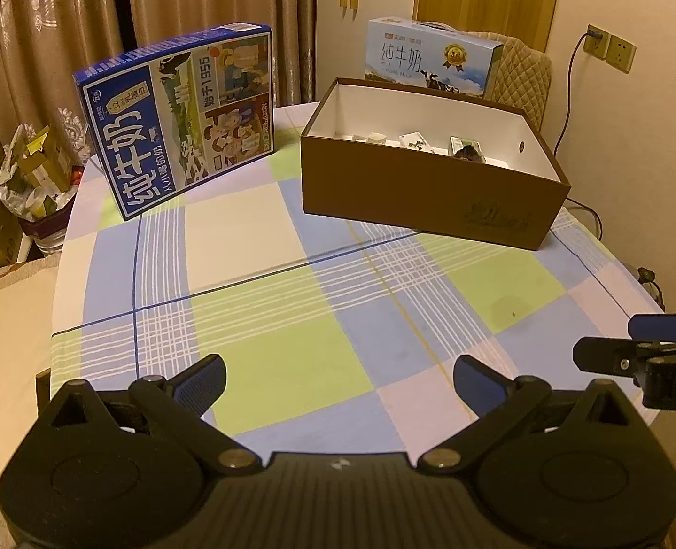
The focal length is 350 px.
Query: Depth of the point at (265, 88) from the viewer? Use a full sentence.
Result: Relative to the camera, the point at (265, 88) sits at a depth of 0.481 m.
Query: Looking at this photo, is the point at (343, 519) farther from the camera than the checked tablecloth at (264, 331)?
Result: No
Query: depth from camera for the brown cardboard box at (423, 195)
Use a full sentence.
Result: Along the camera's viewing axis, the brown cardboard box at (423, 195) is 0.420 m out.
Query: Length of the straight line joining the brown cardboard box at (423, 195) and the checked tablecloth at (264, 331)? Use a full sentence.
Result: The straight-line distance between the brown cardboard box at (423, 195) and the checked tablecloth at (264, 331) is 0.250 m.
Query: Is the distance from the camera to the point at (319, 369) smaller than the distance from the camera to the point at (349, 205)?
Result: Yes
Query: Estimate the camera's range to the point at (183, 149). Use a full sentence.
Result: The camera sees the point at (183, 149) at a depth of 0.454 m.
